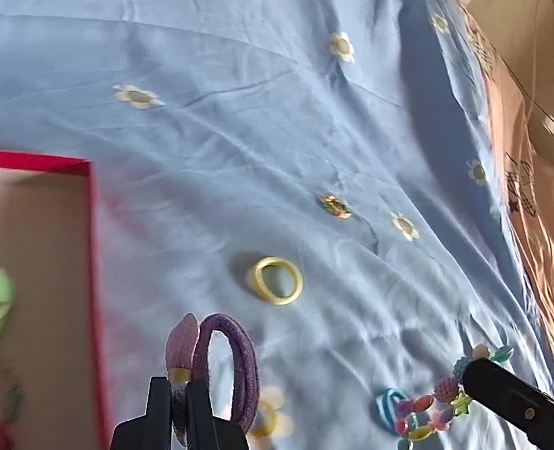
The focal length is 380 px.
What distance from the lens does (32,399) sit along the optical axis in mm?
138

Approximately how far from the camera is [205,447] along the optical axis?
0.246ft

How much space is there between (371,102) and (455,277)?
290mm

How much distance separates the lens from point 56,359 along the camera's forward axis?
0.518 ft

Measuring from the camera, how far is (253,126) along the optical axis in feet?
1.353

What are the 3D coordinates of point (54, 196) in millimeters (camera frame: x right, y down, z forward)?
(-147, -24, 228)

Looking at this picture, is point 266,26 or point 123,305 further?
point 266,26

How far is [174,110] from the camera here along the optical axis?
357mm

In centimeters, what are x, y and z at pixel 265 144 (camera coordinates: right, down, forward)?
(-0.9, -8.4, 40.1)

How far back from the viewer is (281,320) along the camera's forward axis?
0.256m

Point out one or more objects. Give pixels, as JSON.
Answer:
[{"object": "colourful bead bracelet", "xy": [428, 417]}, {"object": "yellow ring", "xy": [278, 282]}, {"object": "blue hair tie", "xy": [389, 404]}, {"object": "red-edged box", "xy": [85, 230]}, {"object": "purple hair tie", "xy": [230, 369]}, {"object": "small multicoloured ring", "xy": [334, 207]}]

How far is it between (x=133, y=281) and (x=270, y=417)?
0.381ft

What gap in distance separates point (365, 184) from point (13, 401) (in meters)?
0.440

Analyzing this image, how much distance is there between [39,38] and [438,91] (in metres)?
0.623

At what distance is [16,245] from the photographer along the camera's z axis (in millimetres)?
189

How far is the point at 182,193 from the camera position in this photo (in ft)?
0.894

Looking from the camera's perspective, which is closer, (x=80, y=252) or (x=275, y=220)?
(x=80, y=252)

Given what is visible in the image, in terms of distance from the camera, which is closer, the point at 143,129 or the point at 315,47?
the point at 143,129
